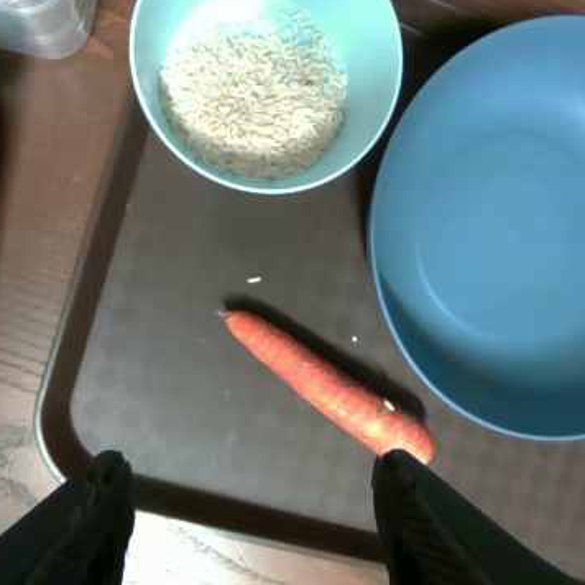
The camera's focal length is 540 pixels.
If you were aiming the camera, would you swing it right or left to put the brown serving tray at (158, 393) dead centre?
Left

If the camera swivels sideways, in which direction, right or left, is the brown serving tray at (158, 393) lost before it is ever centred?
Right

